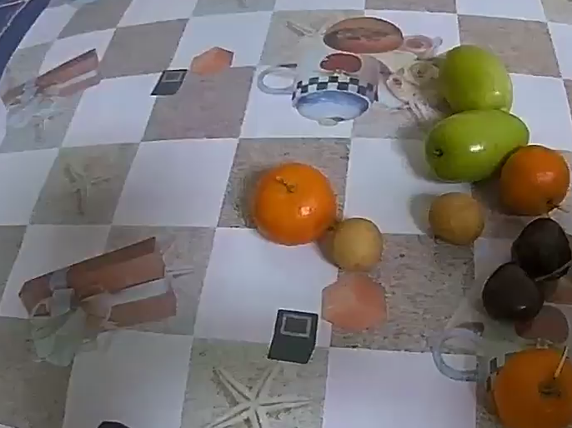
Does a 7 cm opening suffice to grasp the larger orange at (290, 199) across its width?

yes

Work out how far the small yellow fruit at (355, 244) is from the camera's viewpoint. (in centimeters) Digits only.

23.3

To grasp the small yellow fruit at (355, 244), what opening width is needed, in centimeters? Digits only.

2.4

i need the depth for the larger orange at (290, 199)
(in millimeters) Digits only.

234

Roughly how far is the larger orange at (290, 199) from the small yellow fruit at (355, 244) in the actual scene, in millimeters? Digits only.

37

